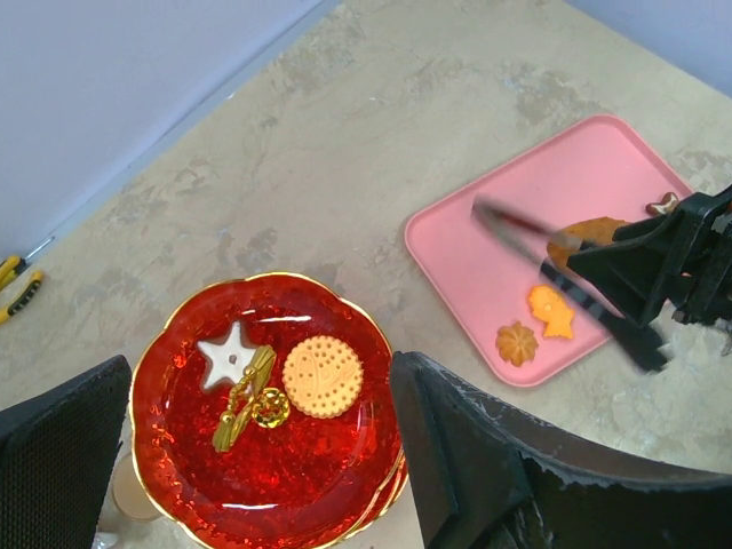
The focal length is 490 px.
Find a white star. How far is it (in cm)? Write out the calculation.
Location: (228, 355)
Edges: (215, 343), (236, 381)
Size in pixels = √((236 − 215)² + (381 − 343)²) = 43 px
True size ≈ 2.7 cm
Depth = focal length × true size / size in pixels = 490 × 2.7 / 43 = 30.8 cm
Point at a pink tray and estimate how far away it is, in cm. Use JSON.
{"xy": [591, 174], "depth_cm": 56.8}
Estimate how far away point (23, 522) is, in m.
0.089
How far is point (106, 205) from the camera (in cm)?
61.2
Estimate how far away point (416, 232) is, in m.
0.565
